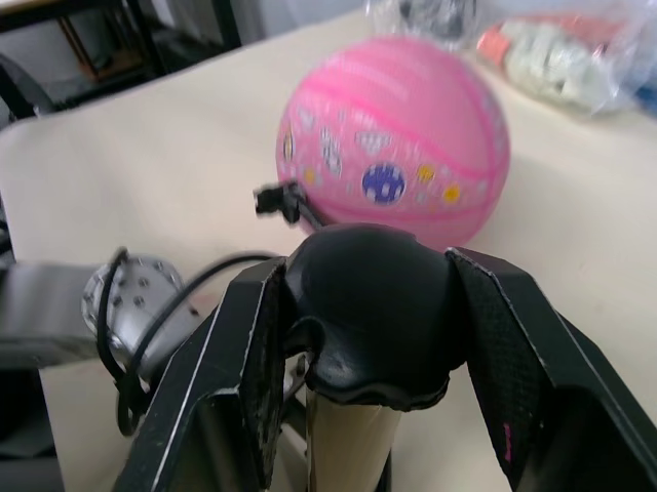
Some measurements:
Measured from the camera, the farther of the black T-handle at (375, 313) and the spot at pixel (31, 334) is the spot at pixel (31, 334).
Measured from the camera, the farther of the spot at pixel (496, 356) and the spot at pixel (350, 127) is the spot at pixel (350, 127).
Measured from the camera, the farther of the spot at pixel (340, 326) and the spot at pixel (42, 349) is the spot at pixel (42, 349).
The spot at pixel (524, 283) lies at roughly 0.070 m from the camera.
The range from the camera to the spot at pixel (199, 347) is 0.062 m.
